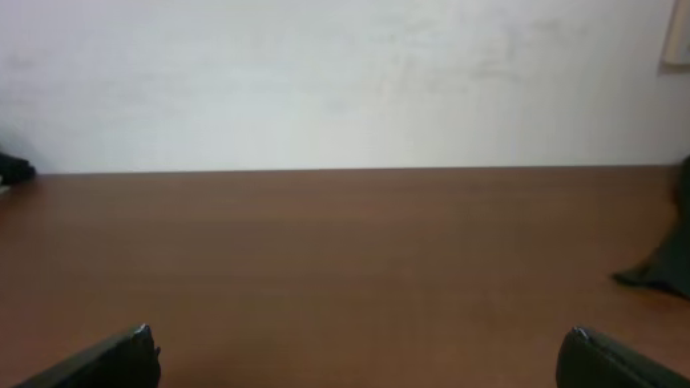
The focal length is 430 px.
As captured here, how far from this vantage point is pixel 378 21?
1.772 ft

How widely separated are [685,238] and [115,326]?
0.54 meters

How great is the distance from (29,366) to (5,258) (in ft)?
0.66

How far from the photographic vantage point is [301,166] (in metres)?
0.64

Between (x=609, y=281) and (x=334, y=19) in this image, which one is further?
(x=334, y=19)

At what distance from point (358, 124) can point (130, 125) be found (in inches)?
13.27

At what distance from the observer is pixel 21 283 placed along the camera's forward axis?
44.0 centimetres

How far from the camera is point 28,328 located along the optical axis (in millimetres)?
382

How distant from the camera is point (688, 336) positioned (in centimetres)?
31.9

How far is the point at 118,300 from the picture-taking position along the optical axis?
0.41 metres

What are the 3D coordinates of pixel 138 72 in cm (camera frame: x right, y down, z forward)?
(-28.6, -17.0, 60.4)

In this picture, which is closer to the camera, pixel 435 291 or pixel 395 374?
pixel 395 374

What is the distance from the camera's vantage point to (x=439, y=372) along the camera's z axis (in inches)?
12.16

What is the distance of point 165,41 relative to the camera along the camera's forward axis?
581mm

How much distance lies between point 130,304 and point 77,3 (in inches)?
16.62

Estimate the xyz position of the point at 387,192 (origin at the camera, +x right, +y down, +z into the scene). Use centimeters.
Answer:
(5.7, -0.3, 56.6)

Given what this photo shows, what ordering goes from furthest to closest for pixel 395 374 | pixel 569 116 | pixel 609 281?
pixel 569 116 → pixel 609 281 → pixel 395 374

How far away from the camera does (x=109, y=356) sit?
0.259ft

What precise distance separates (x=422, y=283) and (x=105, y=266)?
12.89 inches

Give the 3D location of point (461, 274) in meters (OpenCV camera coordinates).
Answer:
(0.111, 0.076, 0.405)

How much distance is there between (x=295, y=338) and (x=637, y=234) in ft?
1.20

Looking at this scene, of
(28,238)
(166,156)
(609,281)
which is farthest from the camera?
(166,156)

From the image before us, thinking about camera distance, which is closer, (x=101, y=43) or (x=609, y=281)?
(x=609, y=281)
